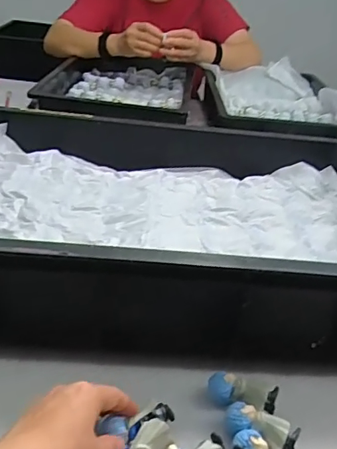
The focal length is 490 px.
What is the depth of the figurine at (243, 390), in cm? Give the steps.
Edge pixels: (207, 386), (276, 399)
Real size ≈ 6.4 cm
Apparent size = √((276 - 207)² + (399 - 386)²) = 70 px
Distance = focal length · real size / apparent size = 490 · 6.4 / 70 = 44.8 cm
